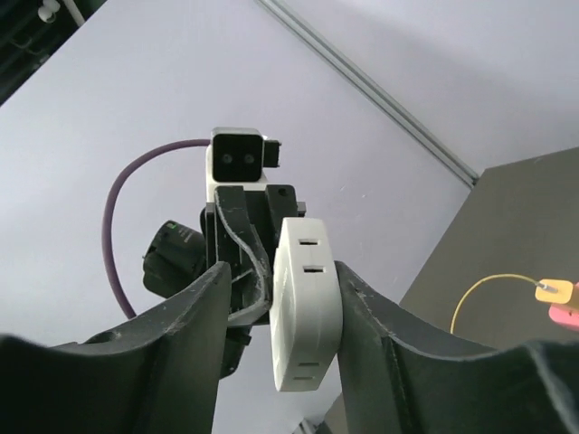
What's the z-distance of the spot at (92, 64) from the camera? The camera is 759 millimeters from the spot at (92, 64).
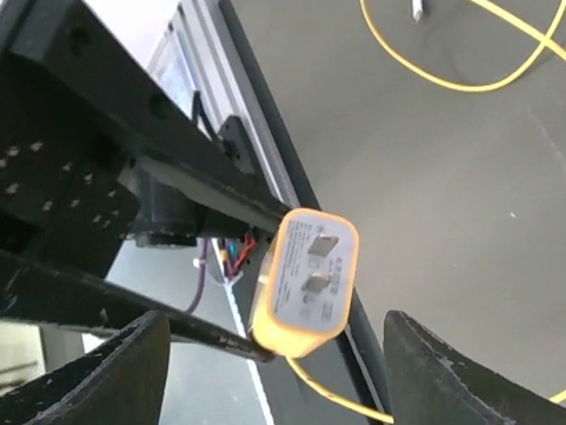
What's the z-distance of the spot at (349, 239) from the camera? The camera is 180 millimeters from the spot at (349, 239).
